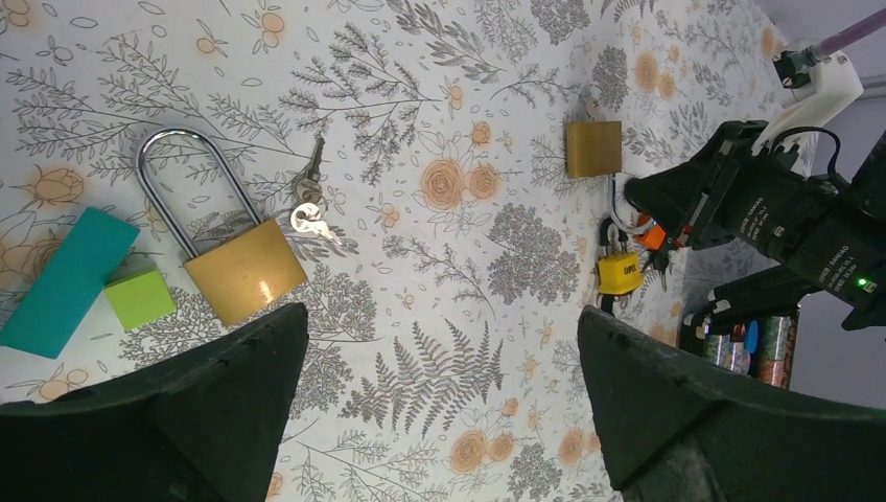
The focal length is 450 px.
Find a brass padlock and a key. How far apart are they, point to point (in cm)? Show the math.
Brass padlock: at (248, 272), depth ≈ 26.5 cm
Key: at (308, 192), depth ≈ 29.2 cm
Gap across the image ≈ 5.8 cm
Depth gap = 29.2 − 26.5 = 2.7 cm
Distance = √(gap across the image² + depth gap²) = √(5.8² + 2.7²) = 6.4 cm
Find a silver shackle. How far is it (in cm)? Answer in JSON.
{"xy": [170, 131], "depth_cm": 24.6}
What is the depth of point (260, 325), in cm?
11.8
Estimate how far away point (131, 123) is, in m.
0.24
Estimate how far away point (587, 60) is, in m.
0.43
